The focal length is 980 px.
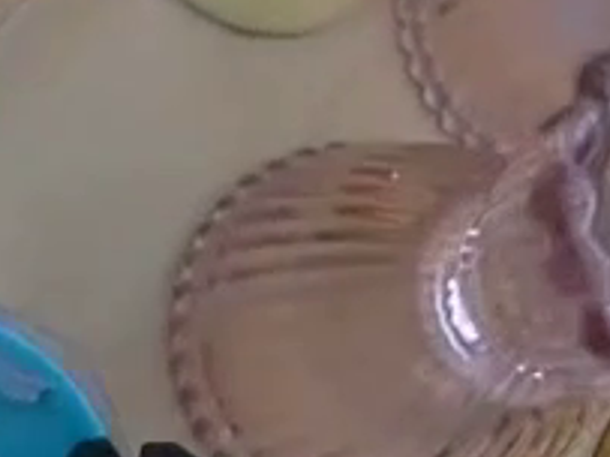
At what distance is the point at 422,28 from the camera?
0.191m

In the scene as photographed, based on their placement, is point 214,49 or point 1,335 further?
point 214,49

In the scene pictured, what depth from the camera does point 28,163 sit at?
0.168 metres

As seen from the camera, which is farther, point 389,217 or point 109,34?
point 109,34

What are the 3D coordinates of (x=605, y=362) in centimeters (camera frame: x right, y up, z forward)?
(2.5, -1.2, 9.1)

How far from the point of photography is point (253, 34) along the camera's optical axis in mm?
188

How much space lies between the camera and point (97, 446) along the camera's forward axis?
0.099 m

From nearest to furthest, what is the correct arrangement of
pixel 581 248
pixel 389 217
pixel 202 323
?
1. pixel 581 248
2. pixel 389 217
3. pixel 202 323

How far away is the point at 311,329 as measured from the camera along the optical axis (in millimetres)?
145

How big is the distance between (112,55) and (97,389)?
61 millimetres

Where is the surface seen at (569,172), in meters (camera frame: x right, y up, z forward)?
(0.022, 0.004, 0.093)

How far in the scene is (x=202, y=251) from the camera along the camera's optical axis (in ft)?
0.556

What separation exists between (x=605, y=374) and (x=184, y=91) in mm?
107

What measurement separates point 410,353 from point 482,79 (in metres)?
0.070

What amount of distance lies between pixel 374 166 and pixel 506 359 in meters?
0.039

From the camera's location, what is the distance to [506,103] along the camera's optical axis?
0.607 ft

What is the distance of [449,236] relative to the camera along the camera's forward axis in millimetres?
130
